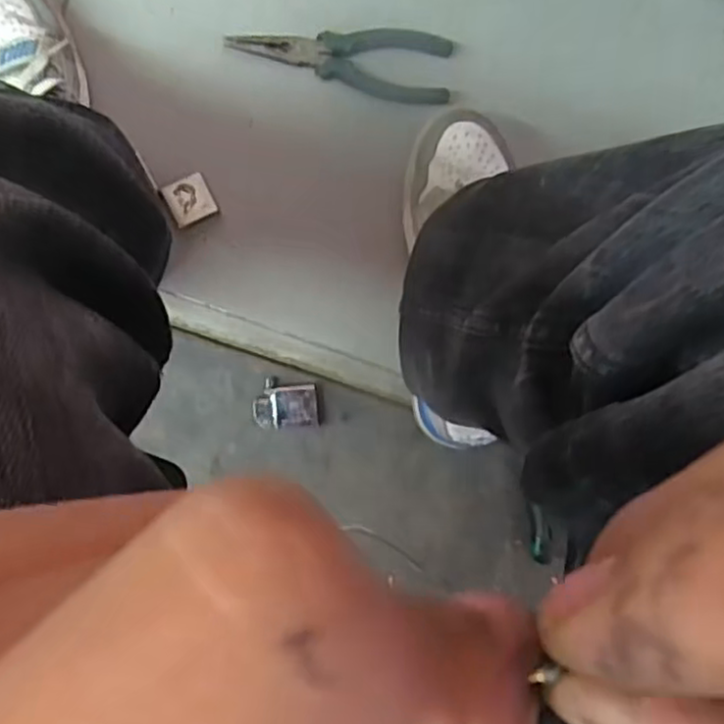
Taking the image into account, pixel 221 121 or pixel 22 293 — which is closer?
pixel 22 293

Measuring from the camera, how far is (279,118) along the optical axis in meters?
0.616

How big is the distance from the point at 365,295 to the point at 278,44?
0.753 ft

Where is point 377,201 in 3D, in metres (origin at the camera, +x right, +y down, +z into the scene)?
(0.014, -0.145, 0.639)

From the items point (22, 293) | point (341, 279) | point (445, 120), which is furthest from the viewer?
point (341, 279)

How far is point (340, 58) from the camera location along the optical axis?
0.620m

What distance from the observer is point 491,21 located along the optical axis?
2.131 ft

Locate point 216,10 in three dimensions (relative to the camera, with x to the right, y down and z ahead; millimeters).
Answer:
(-128, -309, 623)

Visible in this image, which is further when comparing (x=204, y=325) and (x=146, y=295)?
(x=204, y=325)

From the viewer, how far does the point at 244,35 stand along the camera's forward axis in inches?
23.83

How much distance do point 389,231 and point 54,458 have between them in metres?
0.548

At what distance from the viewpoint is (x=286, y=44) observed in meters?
0.615

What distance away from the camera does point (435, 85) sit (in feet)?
2.085

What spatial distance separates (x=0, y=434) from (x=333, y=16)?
2.046 feet

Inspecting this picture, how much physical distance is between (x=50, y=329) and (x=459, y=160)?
0.489m

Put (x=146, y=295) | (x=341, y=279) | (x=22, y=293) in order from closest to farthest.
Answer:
(x=22, y=293)
(x=146, y=295)
(x=341, y=279)

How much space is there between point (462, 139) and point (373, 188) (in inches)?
3.79

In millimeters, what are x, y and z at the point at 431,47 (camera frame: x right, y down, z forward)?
(61, -279, 629)

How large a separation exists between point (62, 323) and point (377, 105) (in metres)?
0.539

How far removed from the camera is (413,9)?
651 mm

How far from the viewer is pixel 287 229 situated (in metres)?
0.631

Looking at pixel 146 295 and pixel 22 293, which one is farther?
pixel 146 295

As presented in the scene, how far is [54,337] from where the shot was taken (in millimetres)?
132
